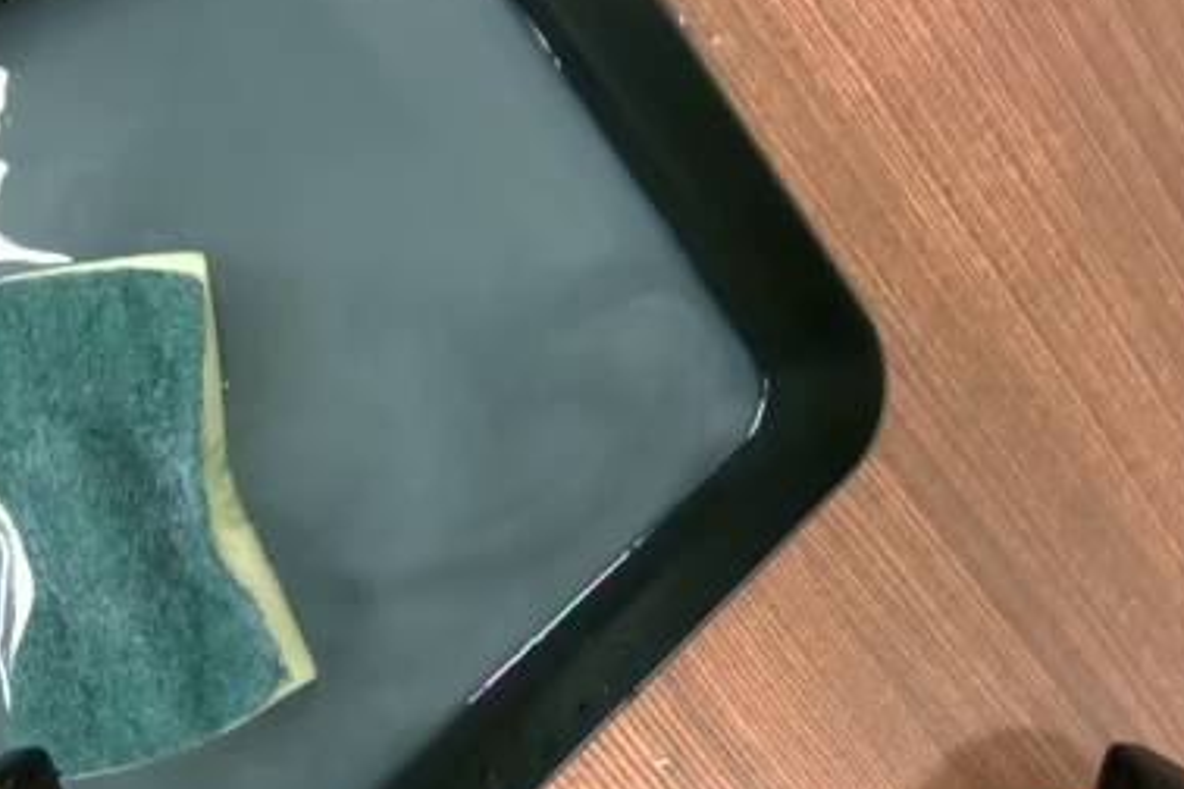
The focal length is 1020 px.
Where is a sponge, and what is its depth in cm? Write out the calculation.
Pixel: (54, 361)
Endpoints: (35, 273), (165, 754)
Span in pixels = √((165 − 35)² + (754 − 273)²) = 498 px
Real span ≈ 8.6 cm
Distance from the camera = focal length × real span ÷ span in pixels = 1020 × 8.6 ÷ 498 = 17.6 cm
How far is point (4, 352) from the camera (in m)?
0.17
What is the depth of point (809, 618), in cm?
26.9
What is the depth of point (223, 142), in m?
0.21
